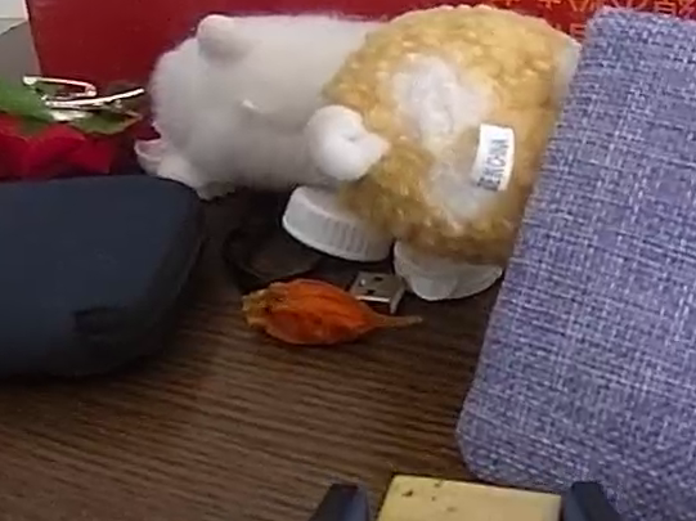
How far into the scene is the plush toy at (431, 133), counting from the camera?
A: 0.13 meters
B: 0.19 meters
B
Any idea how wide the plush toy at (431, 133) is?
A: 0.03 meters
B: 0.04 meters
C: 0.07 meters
B
